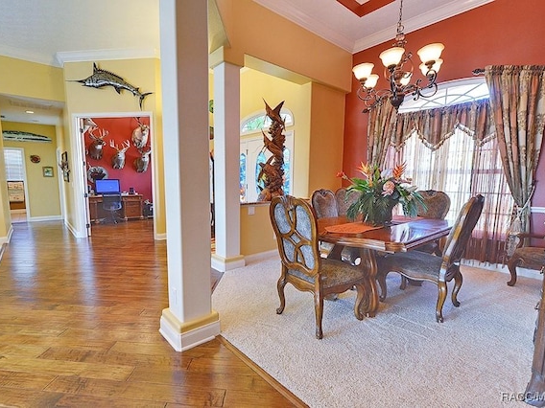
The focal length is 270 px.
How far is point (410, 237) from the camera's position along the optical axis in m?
2.19

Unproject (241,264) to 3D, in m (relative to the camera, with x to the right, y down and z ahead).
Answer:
(-0.43, 0.83, 3.70)

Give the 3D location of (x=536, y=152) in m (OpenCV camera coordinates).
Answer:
(3.09, -0.60, 3.29)

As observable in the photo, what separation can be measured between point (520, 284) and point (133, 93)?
6397mm

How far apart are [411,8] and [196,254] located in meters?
4.44

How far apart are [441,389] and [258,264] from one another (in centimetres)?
251

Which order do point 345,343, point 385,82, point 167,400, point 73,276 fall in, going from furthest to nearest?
point 385,82, point 73,276, point 345,343, point 167,400

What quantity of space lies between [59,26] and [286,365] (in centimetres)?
530

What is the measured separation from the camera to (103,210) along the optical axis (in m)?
7.23

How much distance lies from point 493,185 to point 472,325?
85.7 inches

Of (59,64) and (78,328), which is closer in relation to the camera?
(78,328)

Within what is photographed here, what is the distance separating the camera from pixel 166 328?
2.02 m

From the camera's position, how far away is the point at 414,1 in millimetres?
3745

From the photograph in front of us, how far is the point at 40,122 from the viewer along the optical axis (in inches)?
290

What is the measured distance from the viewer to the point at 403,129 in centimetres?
432

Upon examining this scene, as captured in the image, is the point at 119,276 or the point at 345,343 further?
the point at 119,276

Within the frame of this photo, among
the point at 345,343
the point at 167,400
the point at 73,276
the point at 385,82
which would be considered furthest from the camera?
the point at 385,82

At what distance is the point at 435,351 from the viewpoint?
76.6 inches

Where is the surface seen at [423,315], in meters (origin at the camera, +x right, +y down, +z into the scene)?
(1.33, 0.99, 2.45)

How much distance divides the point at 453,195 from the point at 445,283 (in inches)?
85.4

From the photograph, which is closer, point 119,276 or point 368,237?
point 368,237

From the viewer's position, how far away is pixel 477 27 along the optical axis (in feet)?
12.0

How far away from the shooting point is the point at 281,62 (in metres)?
3.82
